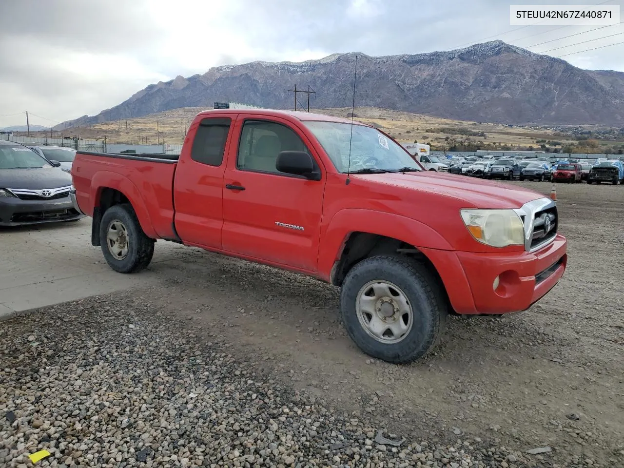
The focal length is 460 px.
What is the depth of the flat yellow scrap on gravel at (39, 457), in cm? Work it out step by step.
Endpoints: (31, 462), (49, 452)
Physical span ~ 10.4 cm
Apparent span = sqrt((49 - 31)**2 + (462 - 452)**2) = 21 px
Depth = focal length * physical span / apparent span = 460 * 10.4 / 21 = 227.8 cm
